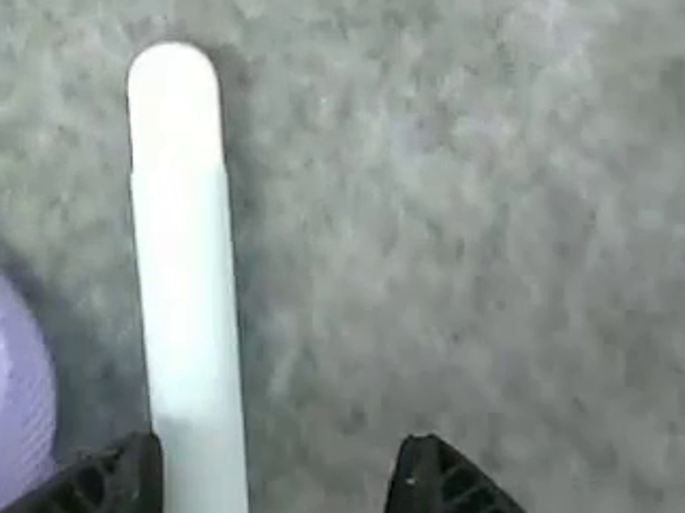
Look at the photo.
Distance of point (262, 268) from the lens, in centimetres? About 13.1cm.
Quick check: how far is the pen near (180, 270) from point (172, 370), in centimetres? About 1.4cm.
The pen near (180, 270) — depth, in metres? About 0.122m.
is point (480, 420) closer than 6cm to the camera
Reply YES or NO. NO.
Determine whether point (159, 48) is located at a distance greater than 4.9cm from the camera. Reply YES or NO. YES.
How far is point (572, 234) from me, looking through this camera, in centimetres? About 13.6cm.
